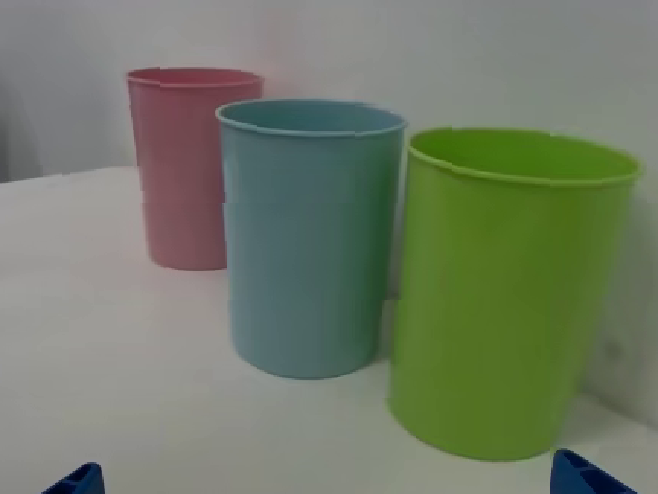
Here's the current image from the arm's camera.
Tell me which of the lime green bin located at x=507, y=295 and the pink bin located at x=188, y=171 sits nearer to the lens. the lime green bin
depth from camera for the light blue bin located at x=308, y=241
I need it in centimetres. around 48.8 centimetres
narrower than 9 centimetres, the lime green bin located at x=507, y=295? no
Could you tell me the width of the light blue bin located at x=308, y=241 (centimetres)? around 14.8 centimetres
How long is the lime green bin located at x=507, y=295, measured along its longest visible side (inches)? around 10.5 inches
